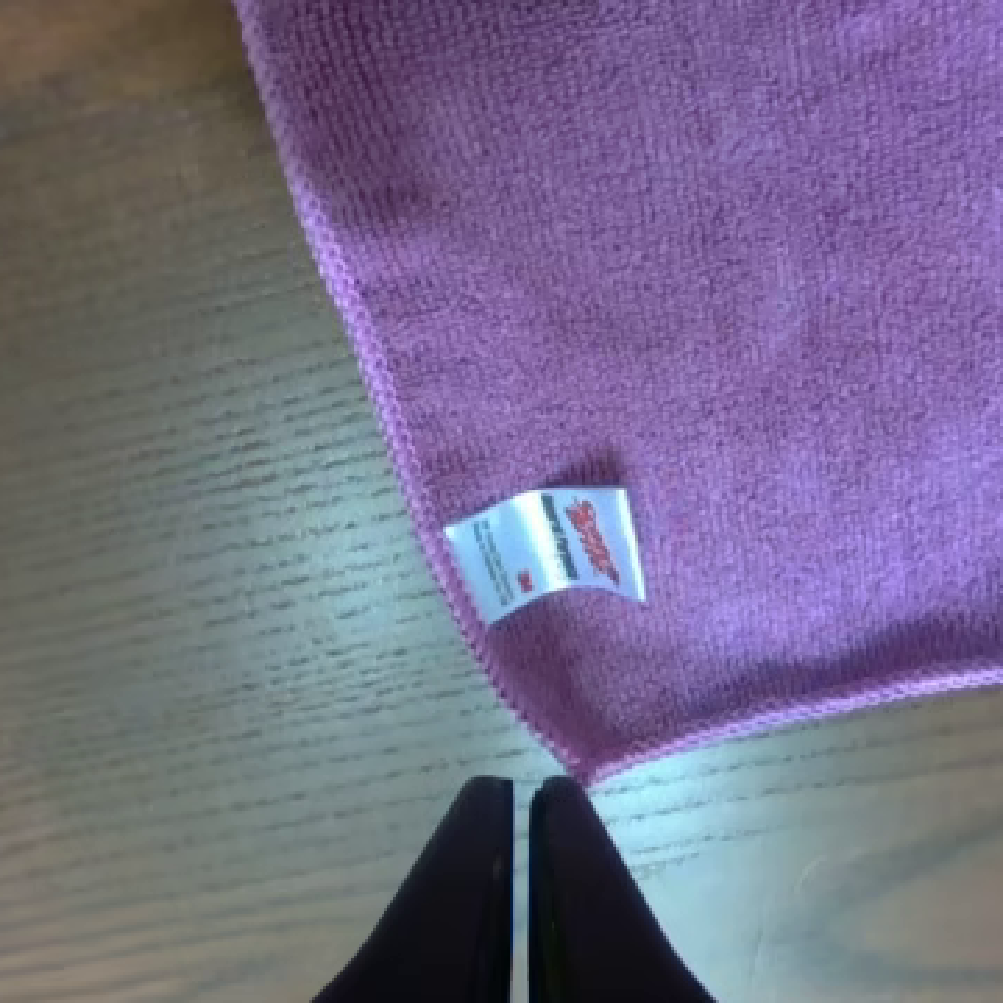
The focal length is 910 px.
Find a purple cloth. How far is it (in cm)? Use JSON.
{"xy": [909, 277], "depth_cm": 15.0}
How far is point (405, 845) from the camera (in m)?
0.201
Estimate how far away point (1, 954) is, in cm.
21.0
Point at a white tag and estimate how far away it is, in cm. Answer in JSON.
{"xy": [550, 541], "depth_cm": 16.1}
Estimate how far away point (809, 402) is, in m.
0.157
